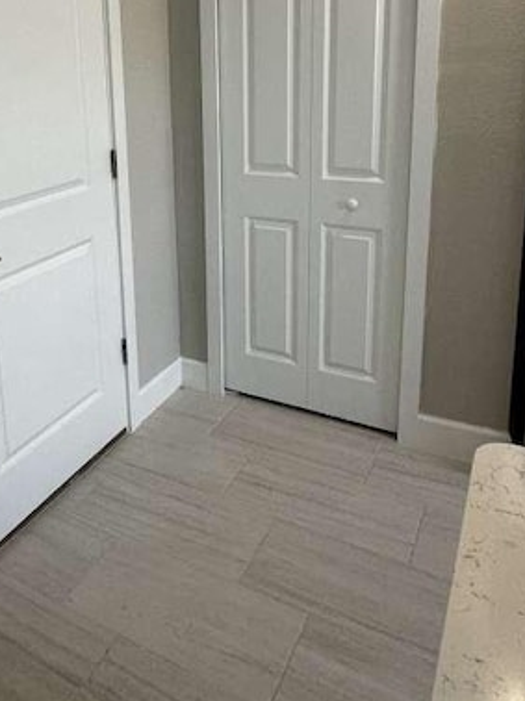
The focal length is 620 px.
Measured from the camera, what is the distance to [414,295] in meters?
2.31

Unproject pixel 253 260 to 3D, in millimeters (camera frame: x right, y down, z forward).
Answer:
(-51, -380, 2536)

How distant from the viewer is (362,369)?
256 cm

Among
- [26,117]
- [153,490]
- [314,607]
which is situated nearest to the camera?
[26,117]

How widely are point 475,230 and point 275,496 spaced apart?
43.3 inches

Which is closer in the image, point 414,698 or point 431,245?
point 414,698

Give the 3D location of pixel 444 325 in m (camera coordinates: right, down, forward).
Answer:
(0.60, -0.12, 2.34)

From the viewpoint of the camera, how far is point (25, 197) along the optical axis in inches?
67.5

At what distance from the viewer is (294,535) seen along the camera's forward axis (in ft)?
7.05

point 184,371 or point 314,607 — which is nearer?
point 314,607

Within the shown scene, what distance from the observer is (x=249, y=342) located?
2.69 metres

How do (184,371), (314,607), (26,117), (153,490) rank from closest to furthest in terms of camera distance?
(26,117), (314,607), (153,490), (184,371)

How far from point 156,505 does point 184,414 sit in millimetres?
539

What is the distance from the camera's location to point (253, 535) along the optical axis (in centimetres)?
214

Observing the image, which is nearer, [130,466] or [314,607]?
[314,607]

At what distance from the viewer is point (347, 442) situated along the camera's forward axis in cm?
259

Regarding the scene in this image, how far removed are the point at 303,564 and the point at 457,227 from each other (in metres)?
1.15

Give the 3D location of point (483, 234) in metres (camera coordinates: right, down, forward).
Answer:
(0.70, -0.41, 2.16)

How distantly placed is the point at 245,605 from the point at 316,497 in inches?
19.5

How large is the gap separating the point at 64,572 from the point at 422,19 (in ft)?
6.56

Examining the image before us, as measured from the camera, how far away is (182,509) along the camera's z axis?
2213 mm

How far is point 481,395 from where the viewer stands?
2.40 metres

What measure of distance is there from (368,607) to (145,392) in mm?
1109
